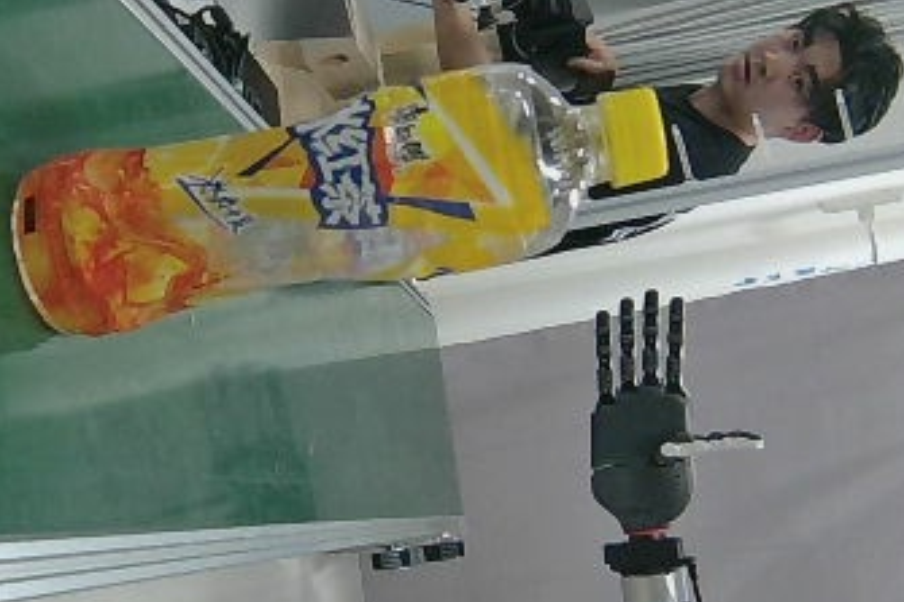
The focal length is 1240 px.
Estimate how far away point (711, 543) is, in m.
1.727
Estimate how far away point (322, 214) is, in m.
0.405
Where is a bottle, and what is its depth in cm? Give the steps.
Location: (468, 168)
Endpoints: (17, 265), (661, 127)
Apparent size = √((661 − 17)² + (265 − 127)²) = 659 px
Physical size ≈ 21.9 cm
Distance = focal length × physical size ÷ apparent size = 1240 × 21.9 ÷ 659 = 41.2 cm
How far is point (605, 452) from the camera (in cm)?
140.1
